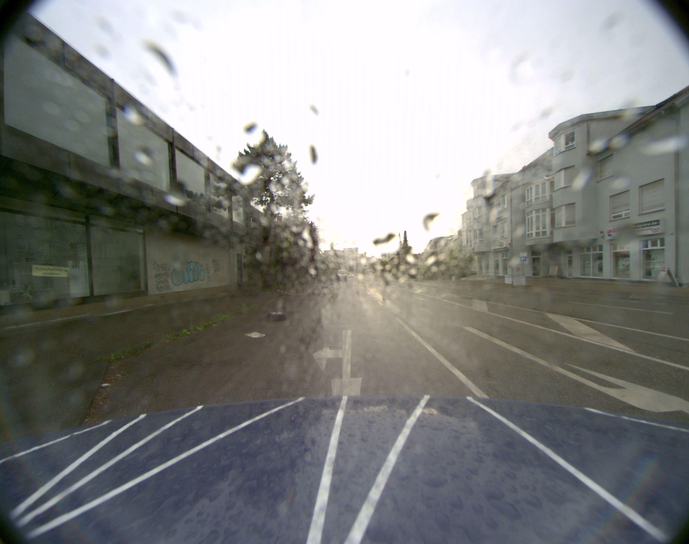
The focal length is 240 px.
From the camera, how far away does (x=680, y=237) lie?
12502 mm

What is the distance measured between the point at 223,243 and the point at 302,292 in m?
7.23

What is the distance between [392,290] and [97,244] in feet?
57.1

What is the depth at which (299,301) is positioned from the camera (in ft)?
47.1

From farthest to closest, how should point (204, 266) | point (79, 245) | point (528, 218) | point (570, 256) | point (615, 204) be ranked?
point (528, 218) → point (570, 256) → point (615, 204) → point (204, 266) → point (79, 245)

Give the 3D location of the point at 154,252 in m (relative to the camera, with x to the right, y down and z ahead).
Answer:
(-8.28, -0.96, 10.46)

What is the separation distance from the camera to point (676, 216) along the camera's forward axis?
1253 cm

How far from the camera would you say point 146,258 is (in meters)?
10.0

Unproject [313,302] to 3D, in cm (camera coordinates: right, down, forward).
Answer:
(-182, 156, 1334)

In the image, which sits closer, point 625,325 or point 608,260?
point 625,325

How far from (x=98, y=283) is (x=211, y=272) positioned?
5422mm

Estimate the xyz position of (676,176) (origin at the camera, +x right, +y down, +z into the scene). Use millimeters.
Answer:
(17143, -5073, 12540)

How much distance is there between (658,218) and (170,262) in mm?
25932

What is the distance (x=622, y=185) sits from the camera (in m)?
15.6

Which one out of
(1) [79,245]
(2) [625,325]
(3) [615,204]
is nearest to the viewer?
(2) [625,325]

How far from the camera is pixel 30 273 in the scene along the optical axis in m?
7.26

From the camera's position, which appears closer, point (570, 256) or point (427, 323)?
point (427, 323)

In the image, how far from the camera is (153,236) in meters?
10.5

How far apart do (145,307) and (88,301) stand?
2.21 m

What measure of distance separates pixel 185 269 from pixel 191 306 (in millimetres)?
2344

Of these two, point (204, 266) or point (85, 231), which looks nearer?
point (85, 231)

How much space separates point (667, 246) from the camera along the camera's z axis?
13.1m

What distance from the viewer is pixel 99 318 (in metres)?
8.04
